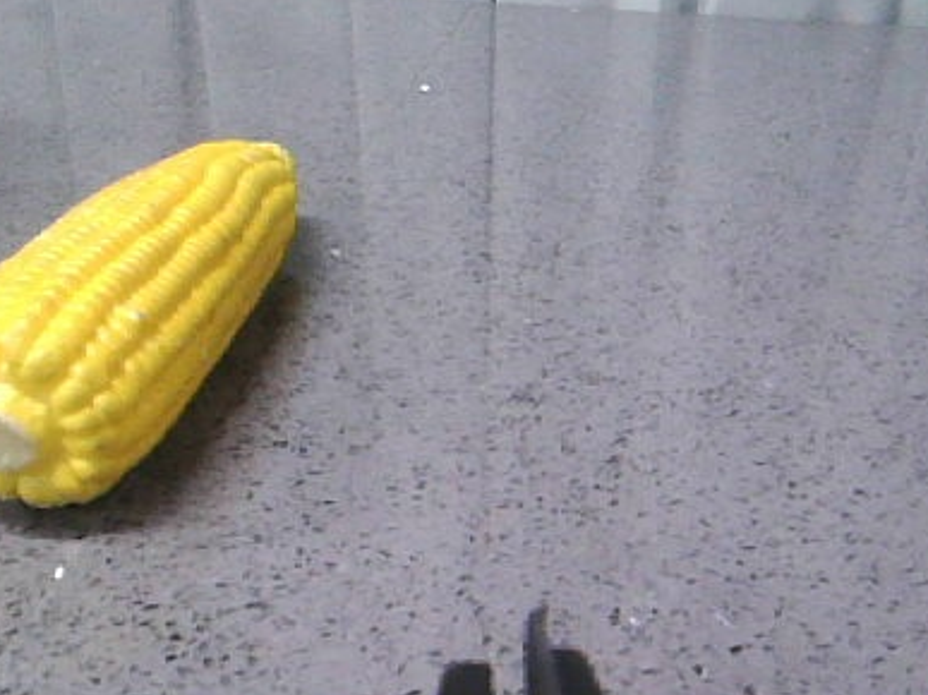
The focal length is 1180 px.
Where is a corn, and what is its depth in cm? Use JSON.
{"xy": [68, 358], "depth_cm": 23.5}
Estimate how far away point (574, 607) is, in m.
0.24
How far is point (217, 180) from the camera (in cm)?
31.8
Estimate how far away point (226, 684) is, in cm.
21.4
